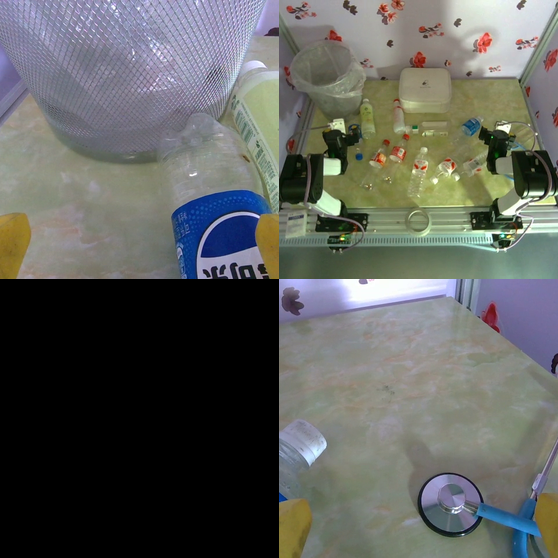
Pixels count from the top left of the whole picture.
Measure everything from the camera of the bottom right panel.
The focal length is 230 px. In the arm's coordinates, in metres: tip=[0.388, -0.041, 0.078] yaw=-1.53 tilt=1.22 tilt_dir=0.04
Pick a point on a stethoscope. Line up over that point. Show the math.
Stethoscope: pixel (451, 504)
Where the gripper would land: (424, 553)
Gap right in the picture ~ 0.020 m
Gap up in the picture ~ 0.026 m
Picture right, in the arm's axes = (cos(yaw), sin(yaw)) = (cos(-1.53), sin(-1.53)) = (0.041, -0.999)
Picture up, in the arm's axes = (-sin(yaw), cos(yaw)) = (0.999, 0.041)
Move = gap right * picture right + gap up * picture up = 0.020 * (0.041, -0.999) + 0.026 * (0.999, 0.041) = (0.027, -0.019) m
Target = tip + move = (0.388, -0.041) + (0.027, -0.019) = (0.415, -0.060) m
Length of the move = sqrt(0.027**2 + (-0.019)**2) = 0.033 m
Lined up before the move (within 0.02 m)? 0.033 >= 0.02, so no
